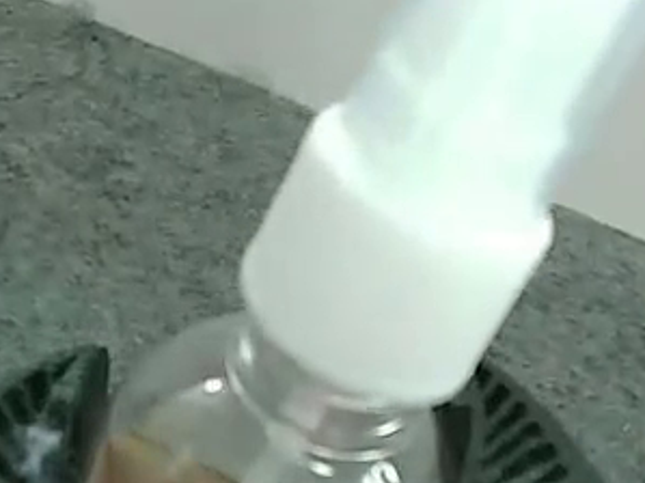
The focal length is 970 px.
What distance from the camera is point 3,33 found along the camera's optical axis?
298 mm

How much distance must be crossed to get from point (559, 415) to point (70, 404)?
6.08 inches

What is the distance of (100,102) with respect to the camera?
0.934ft

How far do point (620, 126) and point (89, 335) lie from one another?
0.513ft

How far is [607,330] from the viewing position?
0.261 metres

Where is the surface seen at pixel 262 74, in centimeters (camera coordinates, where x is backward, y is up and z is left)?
(-30.9, 5.4, 1.9)

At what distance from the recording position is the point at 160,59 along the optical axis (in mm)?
308

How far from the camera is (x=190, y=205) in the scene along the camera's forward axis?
26.1 cm

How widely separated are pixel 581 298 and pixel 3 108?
0.553 feet

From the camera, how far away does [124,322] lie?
0.744ft

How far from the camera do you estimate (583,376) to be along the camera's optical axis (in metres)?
0.247

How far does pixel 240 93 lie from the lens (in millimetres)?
303

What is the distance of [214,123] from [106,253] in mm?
65

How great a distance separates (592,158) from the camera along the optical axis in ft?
0.940

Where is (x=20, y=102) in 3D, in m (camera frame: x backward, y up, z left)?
(-0.276, 0.041, 0.088)

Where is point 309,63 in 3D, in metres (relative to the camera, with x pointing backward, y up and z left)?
(-0.301, 0.055, 0.004)

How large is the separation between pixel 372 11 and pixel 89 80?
0.288 feet
